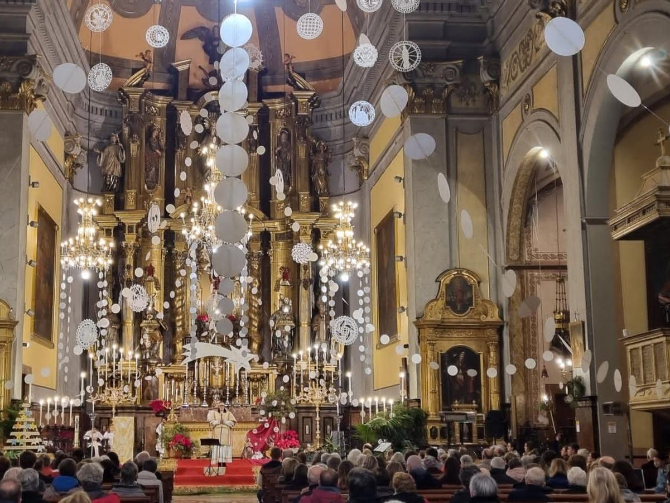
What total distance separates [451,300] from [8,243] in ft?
23.5

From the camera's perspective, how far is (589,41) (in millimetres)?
13200

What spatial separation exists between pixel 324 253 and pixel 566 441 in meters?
6.49

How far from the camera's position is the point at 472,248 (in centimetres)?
1671

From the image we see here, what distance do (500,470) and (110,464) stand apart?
342 centimetres

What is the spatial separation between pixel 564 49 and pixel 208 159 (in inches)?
443

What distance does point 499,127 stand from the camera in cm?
1664

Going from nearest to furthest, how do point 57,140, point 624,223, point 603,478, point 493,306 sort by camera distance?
1. point 603,478
2. point 624,223
3. point 493,306
4. point 57,140

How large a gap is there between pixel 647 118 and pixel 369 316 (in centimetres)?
768

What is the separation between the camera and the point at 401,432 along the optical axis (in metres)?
15.2

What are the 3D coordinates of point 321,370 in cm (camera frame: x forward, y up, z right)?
(2058, -244, -29)

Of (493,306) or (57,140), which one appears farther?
(57,140)

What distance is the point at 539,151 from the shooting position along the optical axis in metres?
15.0

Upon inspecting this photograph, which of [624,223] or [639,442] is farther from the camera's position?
[639,442]

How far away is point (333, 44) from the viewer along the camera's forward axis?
74.3 ft

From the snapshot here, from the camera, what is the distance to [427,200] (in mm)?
16784

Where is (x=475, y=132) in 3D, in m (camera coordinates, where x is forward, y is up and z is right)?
(16.95, 1.99, 2.33)

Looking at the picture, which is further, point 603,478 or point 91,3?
point 91,3

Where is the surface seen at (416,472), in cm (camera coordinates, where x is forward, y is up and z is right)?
(799, -173, 64)

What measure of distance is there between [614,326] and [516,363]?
319 cm

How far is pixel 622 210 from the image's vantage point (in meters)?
10.5

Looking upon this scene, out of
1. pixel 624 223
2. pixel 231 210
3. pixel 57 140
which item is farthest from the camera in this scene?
pixel 57 140

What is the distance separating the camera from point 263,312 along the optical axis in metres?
21.4
